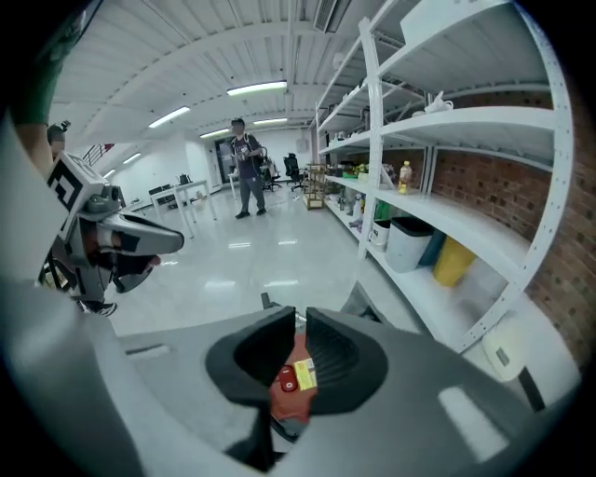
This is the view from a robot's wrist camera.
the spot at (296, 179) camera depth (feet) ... 14.8
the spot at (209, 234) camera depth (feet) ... 6.2
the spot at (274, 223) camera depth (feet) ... 6.8
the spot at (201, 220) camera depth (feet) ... 8.2
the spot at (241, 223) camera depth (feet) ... 7.1
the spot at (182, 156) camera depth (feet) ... 12.3
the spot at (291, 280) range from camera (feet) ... 3.4
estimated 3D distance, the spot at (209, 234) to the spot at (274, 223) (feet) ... 3.2
